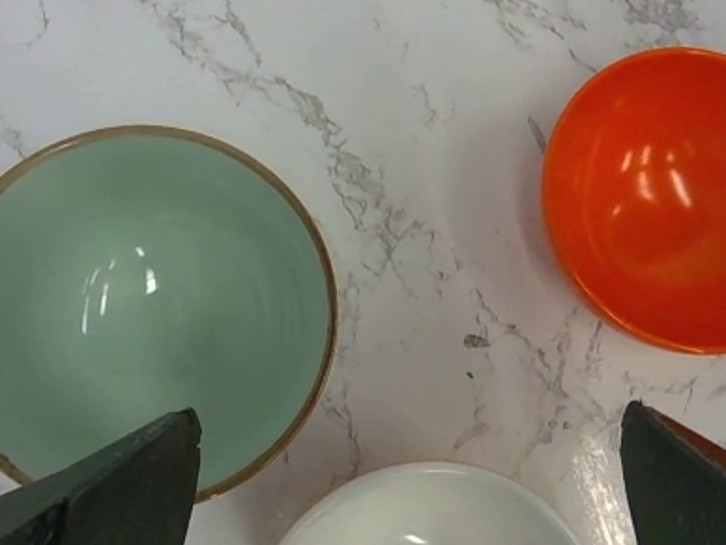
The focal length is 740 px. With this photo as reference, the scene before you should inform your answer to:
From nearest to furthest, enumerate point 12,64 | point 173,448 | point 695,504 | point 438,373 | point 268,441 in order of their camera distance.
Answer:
1. point 695,504
2. point 173,448
3. point 268,441
4. point 438,373
5. point 12,64

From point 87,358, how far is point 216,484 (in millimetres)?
76

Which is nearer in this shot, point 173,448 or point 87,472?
point 87,472

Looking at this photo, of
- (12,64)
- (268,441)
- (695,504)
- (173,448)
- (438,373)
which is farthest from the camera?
(12,64)

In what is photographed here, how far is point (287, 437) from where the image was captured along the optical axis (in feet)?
0.728

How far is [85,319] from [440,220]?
0.464ft

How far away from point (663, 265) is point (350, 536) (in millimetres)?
156

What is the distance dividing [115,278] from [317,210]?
0.083m

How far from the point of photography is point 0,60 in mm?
312

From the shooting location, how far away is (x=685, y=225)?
0.932 feet

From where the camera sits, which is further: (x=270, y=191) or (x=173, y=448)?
(x=270, y=191)

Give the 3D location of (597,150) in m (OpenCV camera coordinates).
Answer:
(0.089, -0.046, 0.276)

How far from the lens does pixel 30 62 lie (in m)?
0.312

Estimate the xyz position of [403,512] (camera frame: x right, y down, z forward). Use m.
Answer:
(0.014, 0.083, 0.247)

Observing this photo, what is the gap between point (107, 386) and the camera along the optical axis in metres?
0.261

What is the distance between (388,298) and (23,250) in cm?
13.2

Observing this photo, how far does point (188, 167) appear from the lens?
0.248 m

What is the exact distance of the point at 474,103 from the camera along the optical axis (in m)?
0.318

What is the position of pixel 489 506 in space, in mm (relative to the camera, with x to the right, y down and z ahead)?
(43, 79, 240)

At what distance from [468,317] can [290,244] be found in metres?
0.089

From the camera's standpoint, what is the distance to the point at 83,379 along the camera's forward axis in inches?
10.15

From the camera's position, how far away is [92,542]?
10.1 cm

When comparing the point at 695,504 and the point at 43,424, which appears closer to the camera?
the point at 695,504
